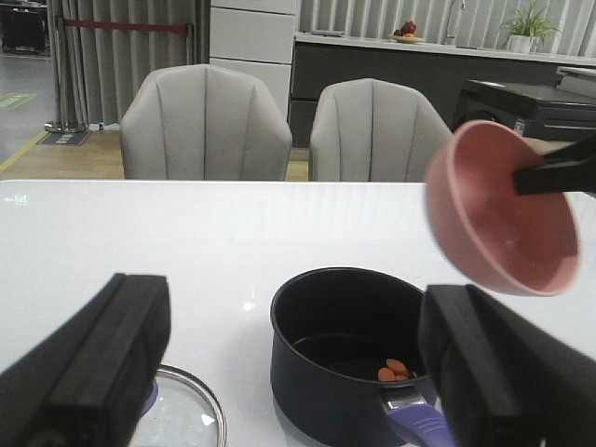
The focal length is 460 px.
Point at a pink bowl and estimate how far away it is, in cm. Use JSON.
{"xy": [509, 241], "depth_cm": 36.5}
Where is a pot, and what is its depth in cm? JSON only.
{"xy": [342, 320], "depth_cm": 51.4}
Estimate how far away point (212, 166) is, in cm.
140.2
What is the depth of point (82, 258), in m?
0.63
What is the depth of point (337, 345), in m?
0.51
